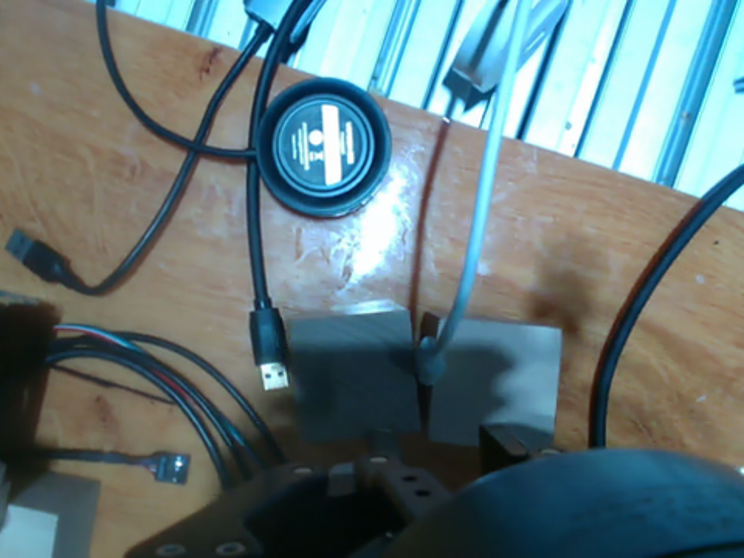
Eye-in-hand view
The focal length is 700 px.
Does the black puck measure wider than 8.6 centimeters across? no
